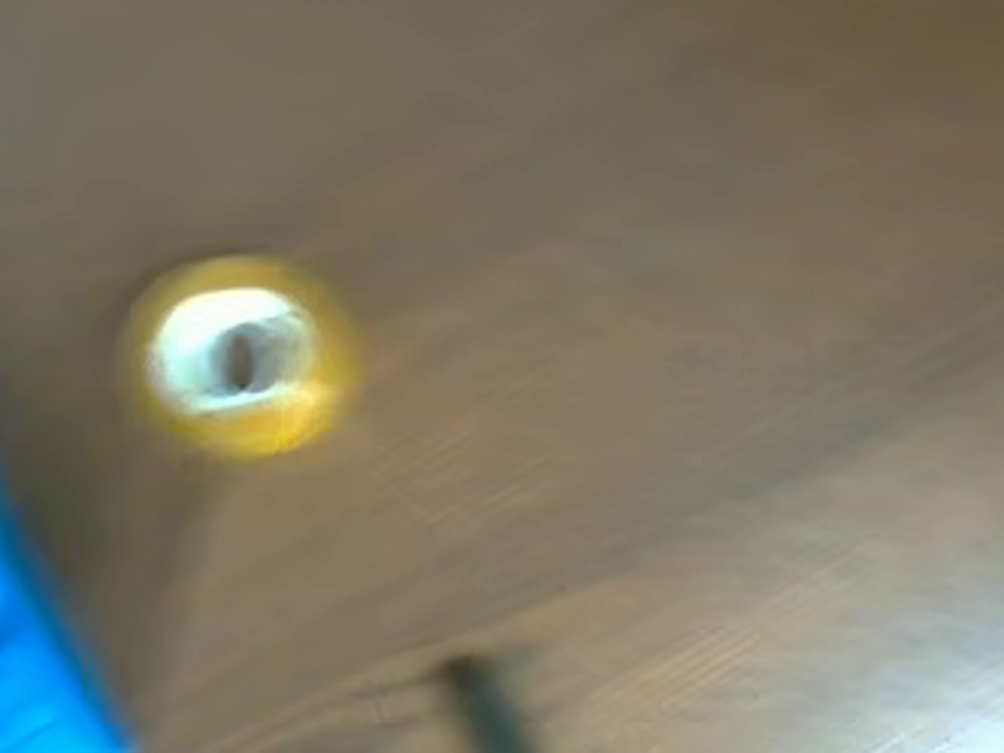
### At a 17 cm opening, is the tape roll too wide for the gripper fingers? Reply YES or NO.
NO.

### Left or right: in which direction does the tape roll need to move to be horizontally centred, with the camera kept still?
Right.

